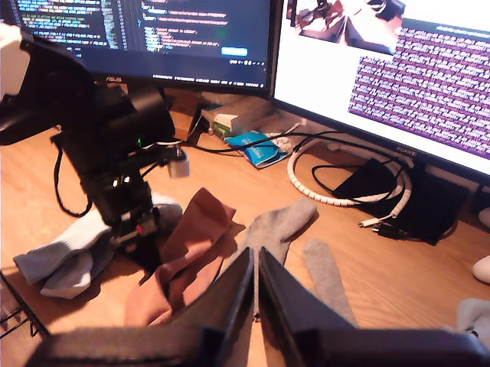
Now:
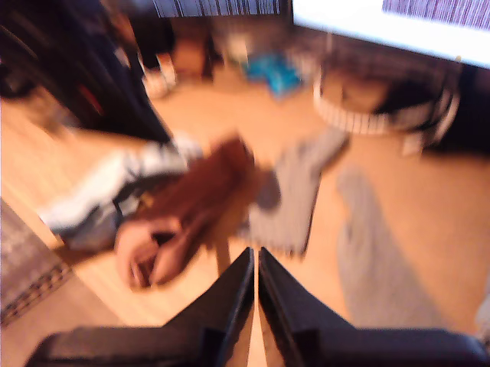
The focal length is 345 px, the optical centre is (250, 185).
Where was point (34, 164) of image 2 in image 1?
[14, 206]
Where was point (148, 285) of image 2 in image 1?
hidden
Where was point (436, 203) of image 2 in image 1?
[389, 279]
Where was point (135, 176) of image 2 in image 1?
hidden
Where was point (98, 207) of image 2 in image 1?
[76, 253]
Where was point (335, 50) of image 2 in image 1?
[309, 132]
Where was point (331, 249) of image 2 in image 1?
hidden
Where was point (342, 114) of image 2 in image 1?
[312, 188]
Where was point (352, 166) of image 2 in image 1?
[318, 237]
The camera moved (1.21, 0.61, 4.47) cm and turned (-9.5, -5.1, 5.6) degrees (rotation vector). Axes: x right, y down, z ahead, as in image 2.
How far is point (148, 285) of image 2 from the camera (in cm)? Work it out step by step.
In image 1: hidden, so can't triangulate
Depth by eye ≈ 40.2 cm
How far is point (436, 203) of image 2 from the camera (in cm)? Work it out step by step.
In image 1: (389, 279)
Lens distortion: small
With the camera's turn undone = (389, 279) rotated by (9.5, 5.1, -5.6) degrees = (428, 207)
Parallax in x = 428 - 436 = -8 px, too small to triangulate
Depth by eye ≈ 43.2 cm
